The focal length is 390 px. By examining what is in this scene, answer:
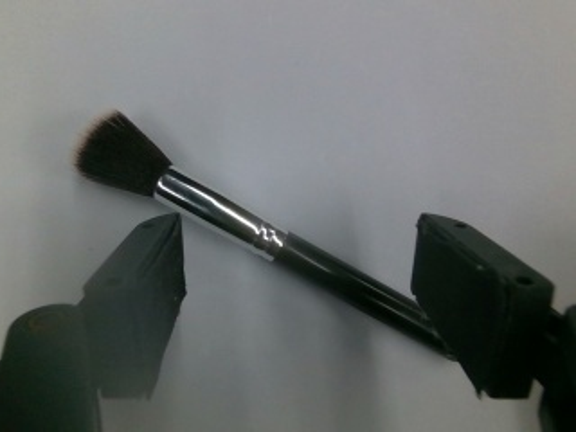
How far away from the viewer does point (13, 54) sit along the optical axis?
0.139 m

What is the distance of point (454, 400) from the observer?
0.457ft

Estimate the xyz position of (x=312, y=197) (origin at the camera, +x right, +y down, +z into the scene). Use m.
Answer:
(0.009, -0.007, 0.143)

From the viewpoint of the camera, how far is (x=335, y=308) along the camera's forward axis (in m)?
0.139

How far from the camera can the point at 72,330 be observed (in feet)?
0.193

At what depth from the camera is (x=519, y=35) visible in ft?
0.515

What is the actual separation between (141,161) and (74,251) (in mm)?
41

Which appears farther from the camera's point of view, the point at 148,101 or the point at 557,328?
the point at 148,101

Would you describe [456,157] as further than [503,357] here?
Yes

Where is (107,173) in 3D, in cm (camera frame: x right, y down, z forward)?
(-6.0, -1.4, 12.5)

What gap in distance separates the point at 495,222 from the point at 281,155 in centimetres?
8.3

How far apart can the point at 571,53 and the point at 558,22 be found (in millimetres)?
13

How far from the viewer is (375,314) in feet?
0.438

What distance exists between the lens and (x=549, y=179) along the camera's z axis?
15.2 cm

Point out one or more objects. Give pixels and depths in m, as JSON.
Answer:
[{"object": "makeup brush", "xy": [245, 231], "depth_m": 0.130}]

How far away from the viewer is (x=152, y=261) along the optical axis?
77 millimetres

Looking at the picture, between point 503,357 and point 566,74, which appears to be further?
point 566,74

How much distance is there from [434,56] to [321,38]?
0.145 feet
